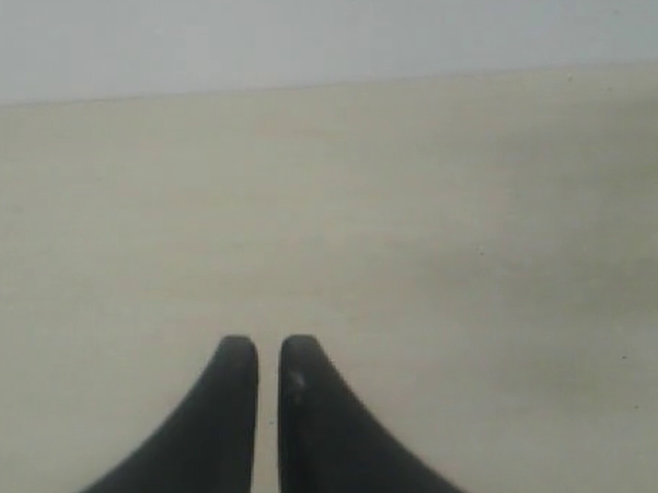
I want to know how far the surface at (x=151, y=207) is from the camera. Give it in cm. ~49.6cm
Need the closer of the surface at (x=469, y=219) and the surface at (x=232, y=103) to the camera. The surface at (x=469, y=219)
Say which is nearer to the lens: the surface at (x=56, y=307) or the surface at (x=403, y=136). The surface at (x=56, y=307)
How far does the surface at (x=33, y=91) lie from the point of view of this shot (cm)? ~65.3cm
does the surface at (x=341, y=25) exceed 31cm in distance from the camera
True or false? True
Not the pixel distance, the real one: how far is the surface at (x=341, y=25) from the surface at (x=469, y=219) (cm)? ~25.3cm
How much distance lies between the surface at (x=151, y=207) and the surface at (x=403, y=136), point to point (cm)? ~20.5cm
